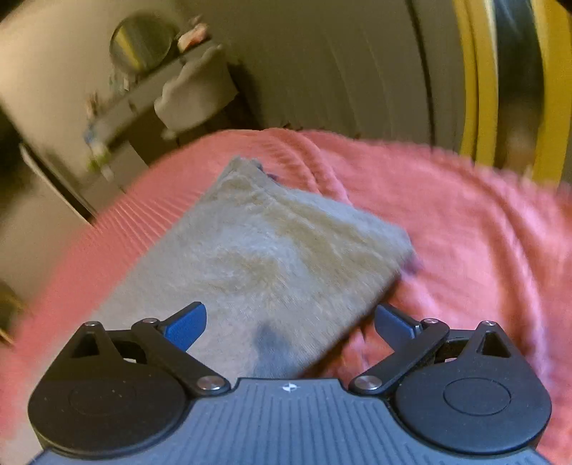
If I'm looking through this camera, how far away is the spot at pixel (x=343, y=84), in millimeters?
That's 920 mm.
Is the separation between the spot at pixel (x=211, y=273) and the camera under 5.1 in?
nope
